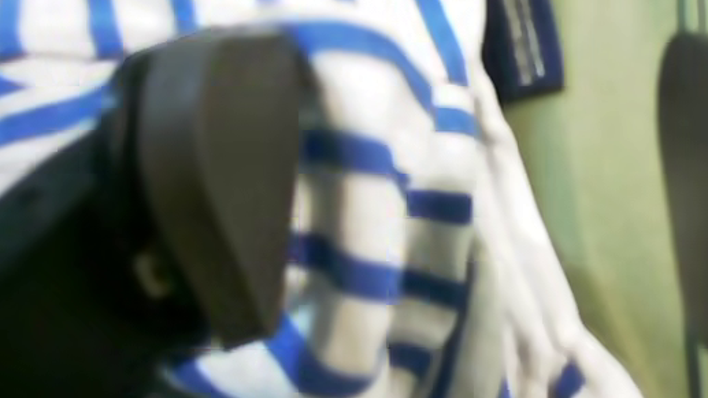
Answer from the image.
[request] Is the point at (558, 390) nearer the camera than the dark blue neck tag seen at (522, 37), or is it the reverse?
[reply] The point at (558, 390) is nearer the lens.
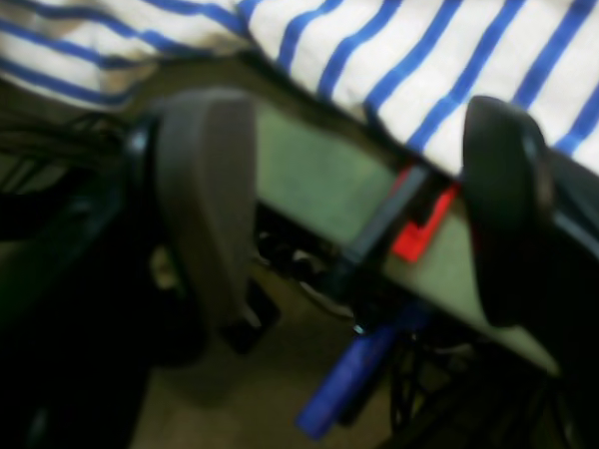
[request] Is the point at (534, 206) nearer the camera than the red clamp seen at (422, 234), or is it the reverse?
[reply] The point at (534, 206) is nearer the lens.
